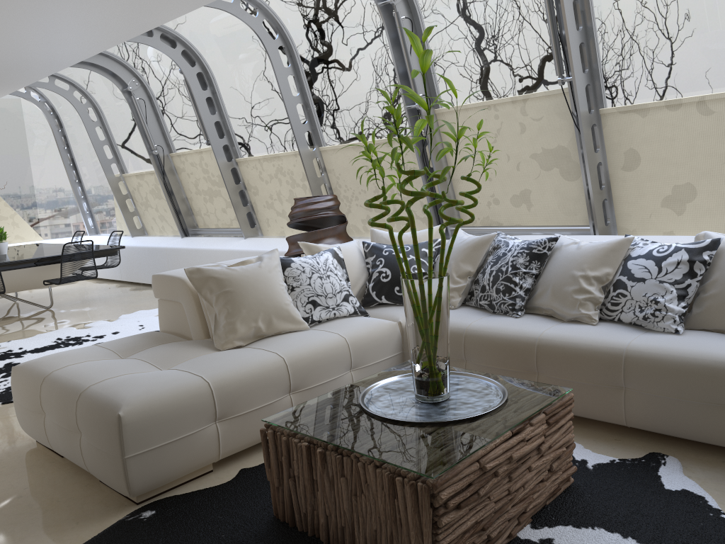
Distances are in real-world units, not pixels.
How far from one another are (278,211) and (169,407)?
513 cm

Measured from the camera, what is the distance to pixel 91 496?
289 cm

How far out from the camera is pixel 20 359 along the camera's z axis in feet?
18.3

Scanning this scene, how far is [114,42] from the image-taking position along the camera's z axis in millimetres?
6313

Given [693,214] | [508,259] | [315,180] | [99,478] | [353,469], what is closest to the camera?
[353,469]

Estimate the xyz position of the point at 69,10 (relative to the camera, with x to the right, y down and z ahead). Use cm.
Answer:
(-240, -214, 516)

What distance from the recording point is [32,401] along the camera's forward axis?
3336 mm

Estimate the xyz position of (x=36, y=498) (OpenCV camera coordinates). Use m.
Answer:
(-1.52, 1.05, 2.92)

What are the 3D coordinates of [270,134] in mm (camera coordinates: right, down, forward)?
(-1076, -1596, 7313)

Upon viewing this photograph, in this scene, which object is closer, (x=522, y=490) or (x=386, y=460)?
(x=386, y=460)

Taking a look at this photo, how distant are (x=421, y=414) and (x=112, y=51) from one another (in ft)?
24.0

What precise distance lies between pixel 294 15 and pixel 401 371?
440 centimetres

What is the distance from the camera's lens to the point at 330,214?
5.81 m

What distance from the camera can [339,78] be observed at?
6.25 m

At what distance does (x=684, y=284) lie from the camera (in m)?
3.15

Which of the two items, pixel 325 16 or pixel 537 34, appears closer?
pixel 537 34

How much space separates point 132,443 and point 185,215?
6724 millimetres

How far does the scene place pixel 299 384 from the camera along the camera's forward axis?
334cm

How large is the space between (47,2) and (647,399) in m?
5.05

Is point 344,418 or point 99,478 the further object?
point 99,478

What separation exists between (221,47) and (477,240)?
447cm

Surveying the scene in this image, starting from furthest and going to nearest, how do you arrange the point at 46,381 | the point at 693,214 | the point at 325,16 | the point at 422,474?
the point at 325,16
the point at 693,214
the point at 46,381
the point at 422,474

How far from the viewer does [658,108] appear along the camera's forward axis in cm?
438
